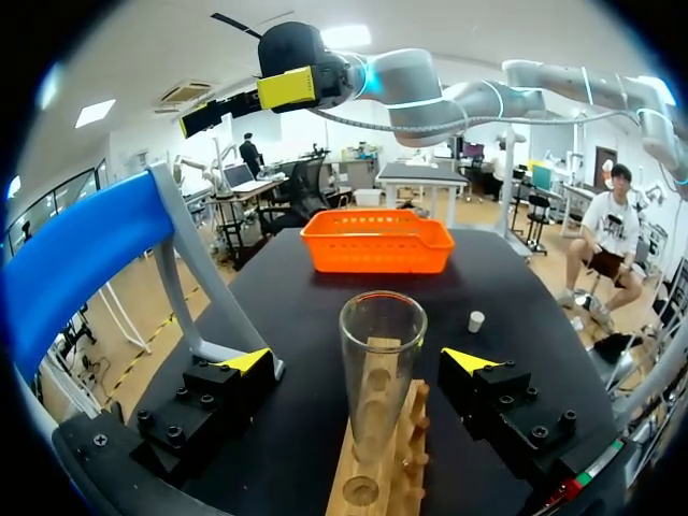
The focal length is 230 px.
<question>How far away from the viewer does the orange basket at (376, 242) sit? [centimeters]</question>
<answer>It's roughly 40.4 cm from the lens.</answer>
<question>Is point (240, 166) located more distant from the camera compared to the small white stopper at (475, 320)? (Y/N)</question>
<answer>Y</answer>
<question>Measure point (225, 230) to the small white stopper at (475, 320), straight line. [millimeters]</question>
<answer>roughly 2134 mm</answer>
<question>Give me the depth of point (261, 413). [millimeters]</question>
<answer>Close to 211 mm.</answer>
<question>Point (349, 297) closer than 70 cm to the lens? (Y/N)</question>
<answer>Y</answer>
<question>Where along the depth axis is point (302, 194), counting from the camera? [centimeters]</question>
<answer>Around 168.5 cm.</answer>
